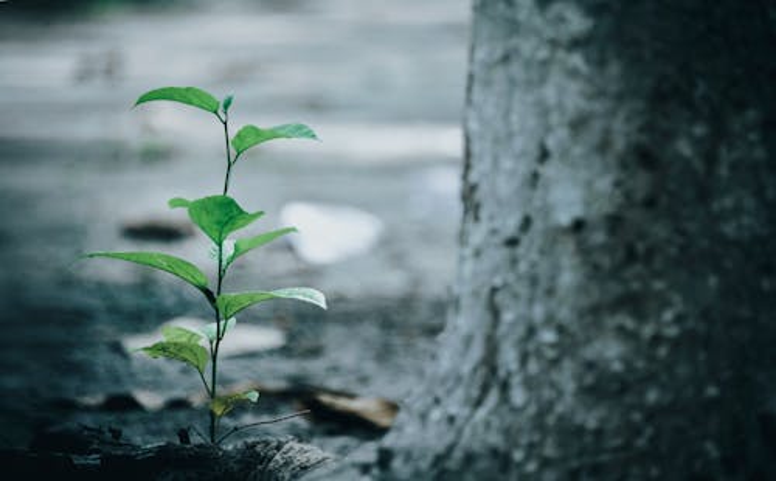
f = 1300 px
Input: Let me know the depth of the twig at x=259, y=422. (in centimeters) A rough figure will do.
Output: 78 centimeters
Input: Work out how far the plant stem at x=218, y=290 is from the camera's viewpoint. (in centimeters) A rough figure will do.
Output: 72 centimeters
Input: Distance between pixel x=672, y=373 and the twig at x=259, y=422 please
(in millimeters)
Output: 270 millimeters
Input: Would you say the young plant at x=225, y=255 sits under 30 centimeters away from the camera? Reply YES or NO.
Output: NO
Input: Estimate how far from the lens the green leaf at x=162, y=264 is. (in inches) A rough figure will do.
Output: 28 inches
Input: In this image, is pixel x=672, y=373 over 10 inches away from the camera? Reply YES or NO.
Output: YES
